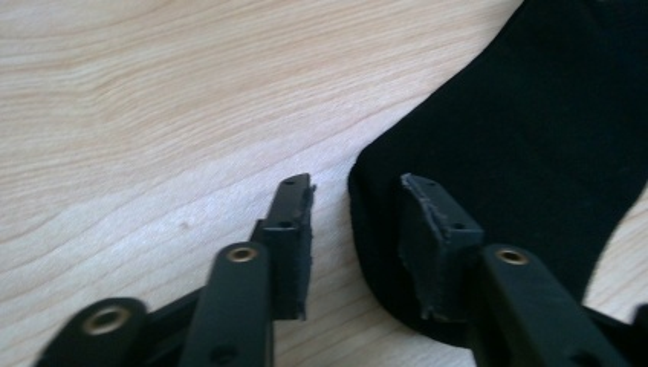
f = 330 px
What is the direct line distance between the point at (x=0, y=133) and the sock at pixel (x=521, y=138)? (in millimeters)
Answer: 192 mm
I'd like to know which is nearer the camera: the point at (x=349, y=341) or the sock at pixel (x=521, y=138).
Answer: the point at (x=349, y=341)
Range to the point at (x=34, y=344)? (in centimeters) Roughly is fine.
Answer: 9 cm
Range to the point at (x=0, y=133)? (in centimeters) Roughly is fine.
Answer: 12 cm
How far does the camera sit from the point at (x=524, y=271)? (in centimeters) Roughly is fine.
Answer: 6 cm
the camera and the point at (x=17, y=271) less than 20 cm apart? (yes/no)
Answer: yes
